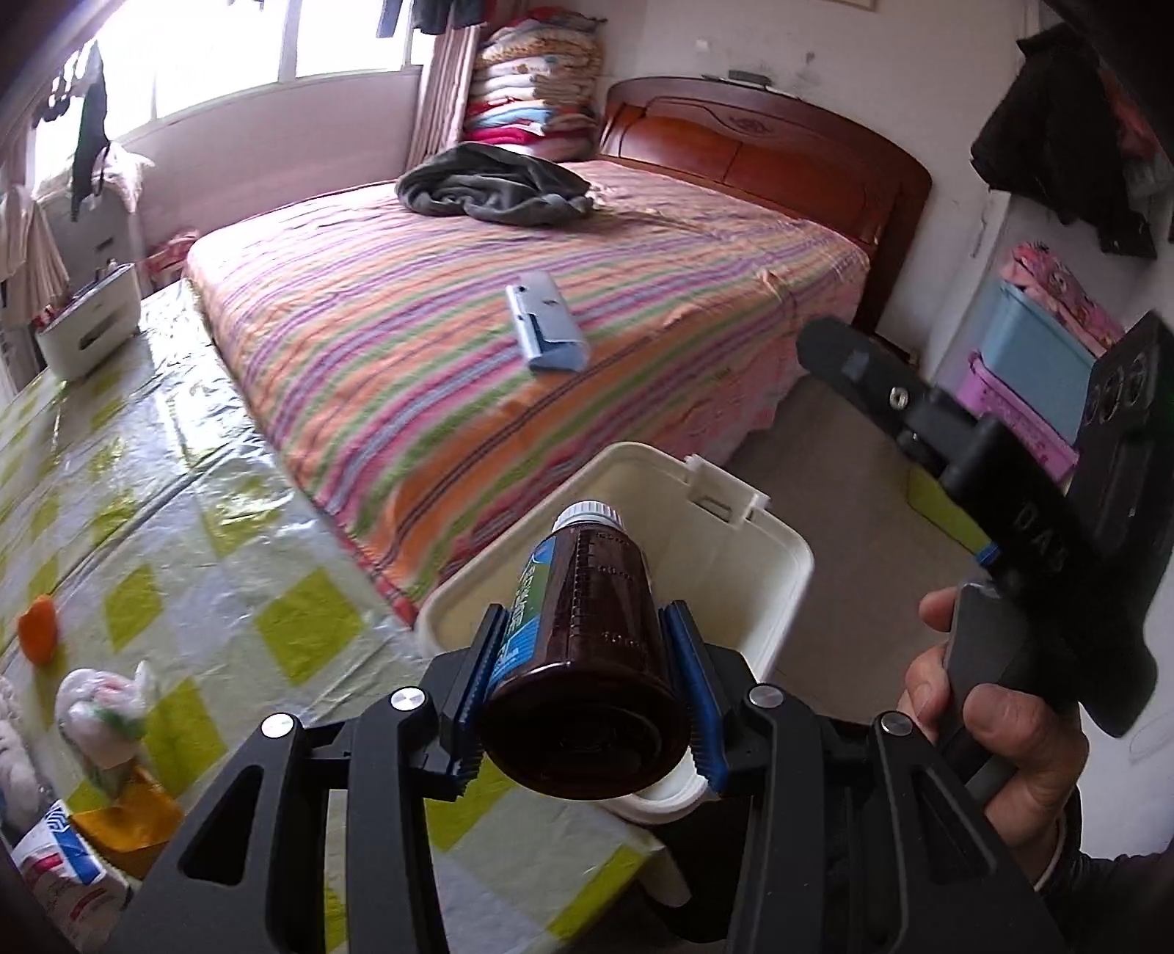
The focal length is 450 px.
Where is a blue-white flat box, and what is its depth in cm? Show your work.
Location: (547, 327)
Edge pixels: (517, 339), (571, 313)
Size in pixels = √((571 - 517)² + (339 - 313)²) = 60 px
Real size ≈ 5.4 cm
Depth = focal length · real size / size in pixels = 450 · 5.4 / 60 = 40.5 cm
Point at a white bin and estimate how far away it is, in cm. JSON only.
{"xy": [778, 544], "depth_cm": 30.1}
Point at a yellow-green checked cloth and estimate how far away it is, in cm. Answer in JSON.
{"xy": [221, 514], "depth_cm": 24.6}
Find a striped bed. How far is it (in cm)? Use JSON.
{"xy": [441, 353], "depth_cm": 38.6}
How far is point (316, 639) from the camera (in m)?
0.20
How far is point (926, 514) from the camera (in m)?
1.05
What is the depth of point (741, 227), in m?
1.12
